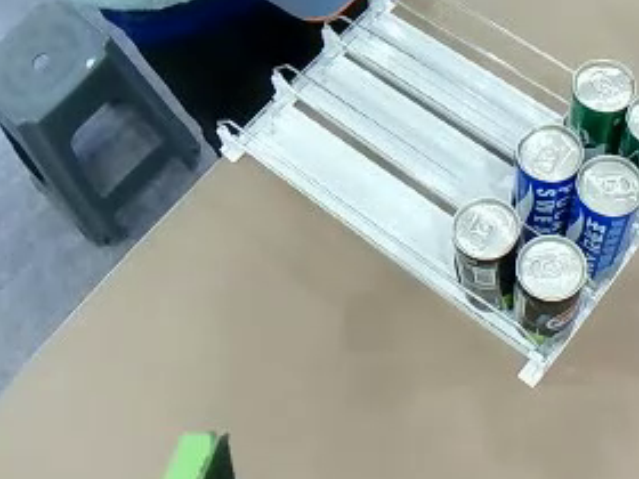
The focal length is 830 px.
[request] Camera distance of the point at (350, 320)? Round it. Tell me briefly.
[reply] Depth: 0.72 m.
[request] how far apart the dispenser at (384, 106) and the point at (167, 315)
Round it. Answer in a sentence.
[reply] It's about 0.29 m.
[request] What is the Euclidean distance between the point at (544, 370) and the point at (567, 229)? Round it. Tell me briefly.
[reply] Estimated: 0.12 m.
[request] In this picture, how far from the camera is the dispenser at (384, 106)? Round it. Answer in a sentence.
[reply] The depth is 0.80 m.
